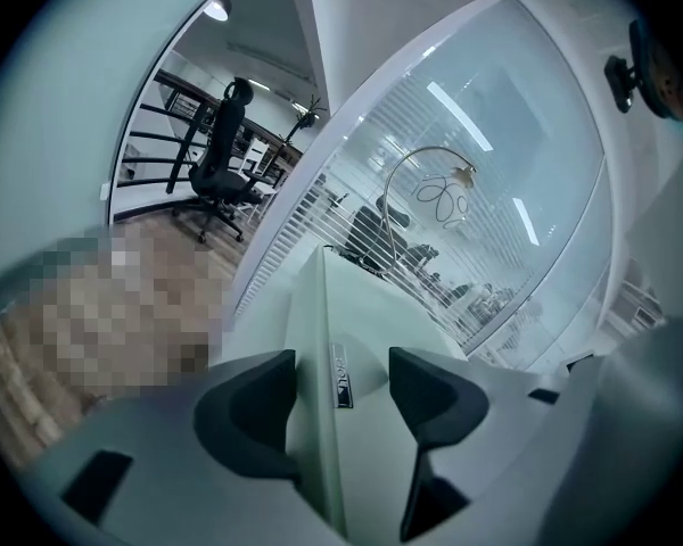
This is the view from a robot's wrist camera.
how about the point at x=362, y=151, is it farther than 0.53 metres from the camera
Answer:
no
What's nearer the camera in this picture, the point at x=228, y=176 or the point at x=354, y=340?
Answer:
the point at x=354, y=340
Along the viewing direction, how far away is the point at x=420, y=294?
Answer:
0.602 metres
Would you say the point at x=254, y=317 sits under 0.075 metres away from the camera?
Answer:
no
